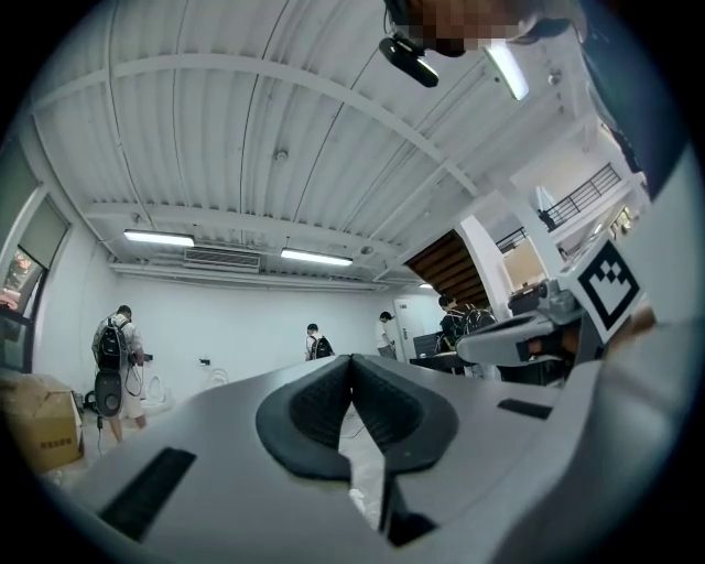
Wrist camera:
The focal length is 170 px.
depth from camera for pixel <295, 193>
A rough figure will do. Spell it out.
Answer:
One hundred seventy-two centimetres.
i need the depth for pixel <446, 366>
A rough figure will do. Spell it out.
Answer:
One hundred sixty-two centimetres.
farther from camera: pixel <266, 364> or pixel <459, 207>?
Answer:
Pixel <266, 364>.
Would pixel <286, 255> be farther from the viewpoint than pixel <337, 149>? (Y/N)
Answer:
Y.
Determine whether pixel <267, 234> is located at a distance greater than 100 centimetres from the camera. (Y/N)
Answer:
Y.
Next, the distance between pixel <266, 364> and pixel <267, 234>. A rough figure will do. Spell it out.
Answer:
Two hundred fifteen centimetres.
